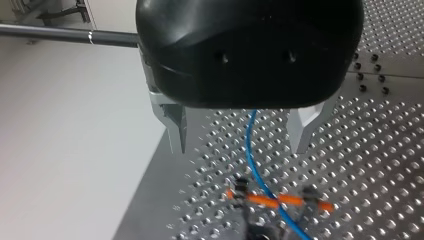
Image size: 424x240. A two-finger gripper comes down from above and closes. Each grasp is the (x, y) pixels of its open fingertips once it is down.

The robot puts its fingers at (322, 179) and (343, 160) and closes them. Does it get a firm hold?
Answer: No

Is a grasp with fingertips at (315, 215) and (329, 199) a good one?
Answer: Yes

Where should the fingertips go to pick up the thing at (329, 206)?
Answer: [[314, 217], [330, 197]]

